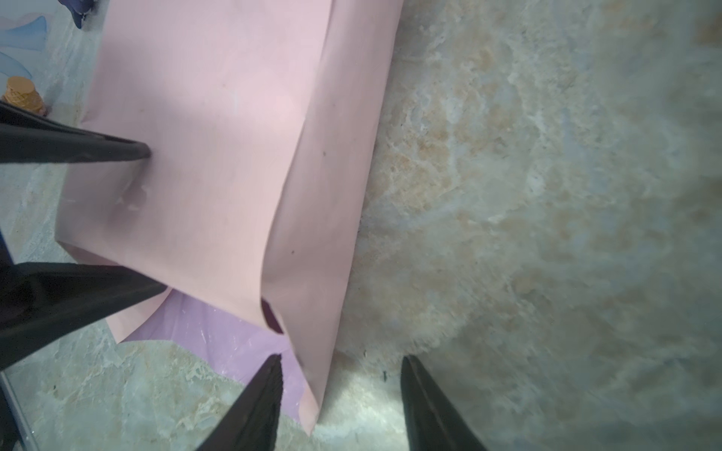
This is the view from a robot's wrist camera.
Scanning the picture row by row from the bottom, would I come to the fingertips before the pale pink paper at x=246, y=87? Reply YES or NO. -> YES
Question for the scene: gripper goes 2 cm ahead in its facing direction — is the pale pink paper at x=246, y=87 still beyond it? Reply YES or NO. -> YES
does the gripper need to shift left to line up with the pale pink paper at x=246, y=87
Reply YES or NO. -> YES
